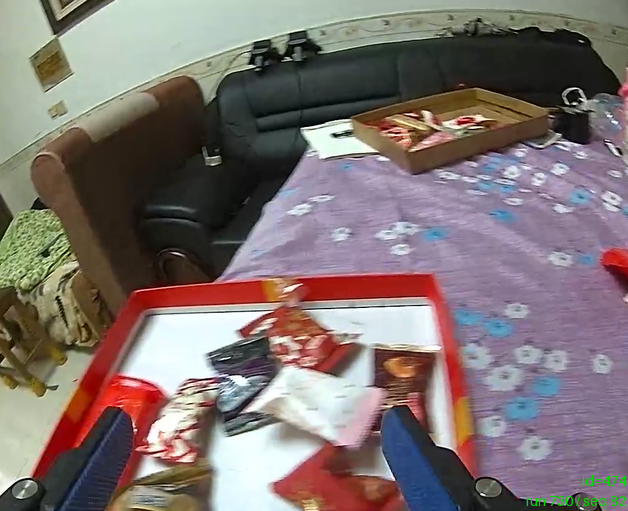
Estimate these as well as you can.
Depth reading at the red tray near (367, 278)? 0.286 m
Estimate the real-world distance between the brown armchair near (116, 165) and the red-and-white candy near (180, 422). 1.232 m
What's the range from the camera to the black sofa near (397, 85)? 1.374 m
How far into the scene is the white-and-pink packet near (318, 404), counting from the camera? 0.188 m
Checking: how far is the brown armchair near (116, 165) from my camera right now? 1.185 m
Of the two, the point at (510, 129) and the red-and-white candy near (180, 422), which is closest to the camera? the red-and-white candy near (180, 422)
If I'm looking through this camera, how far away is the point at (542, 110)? 0.525 m
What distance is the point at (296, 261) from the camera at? 0.368 m
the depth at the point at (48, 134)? 2.029 m
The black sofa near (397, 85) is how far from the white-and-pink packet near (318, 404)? 1.447 m
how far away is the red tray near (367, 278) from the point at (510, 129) 0.408 m
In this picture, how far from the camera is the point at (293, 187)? 0.513 m
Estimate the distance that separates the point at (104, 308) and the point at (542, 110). 1.551 m
